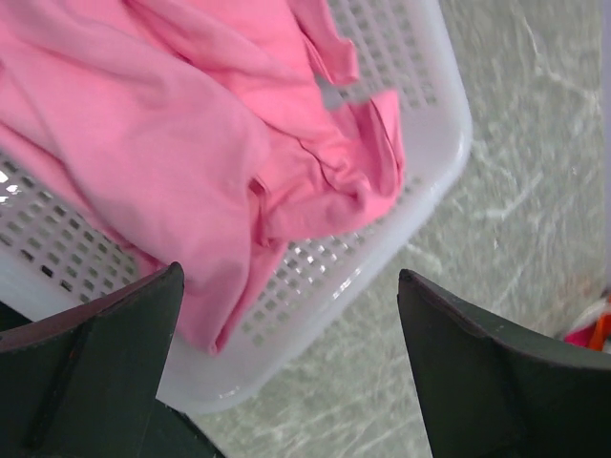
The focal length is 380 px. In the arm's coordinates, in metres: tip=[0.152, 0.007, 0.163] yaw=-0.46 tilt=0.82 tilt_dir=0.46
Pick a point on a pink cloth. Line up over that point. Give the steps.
Pink cloth: pixel (173, 116)
Where the gripper would land: (213, 227)
Gap right in the picture ≈ -0.015 m
Gap up in the picture ≈ 0.063 m
Picture right, in the arm's axes = (cos(yaw), sin(yaw)) = (cos(-0.46), sin(-0.46)) = (0.896, -0.444)
Picture up, in the arm's axes = (-sin(yaw), cos(yaw)) = (0.444, 0.896)
Move = gap right × picture right + gap up × picture up = -0.015 × (0.896, -0.444) + 0.063 × (0.444, 0.896) = (0.015, 0.063) m
Target = tip + move = (0.152, 0.007) + (0.015, 0.063) = (0.167, 0.070) m
Length of the move = √(0.015² + 0.063²) = 0.065 m
Lined up before the move (within 0.02 m)? 0.065 ≥ 0.02, so no
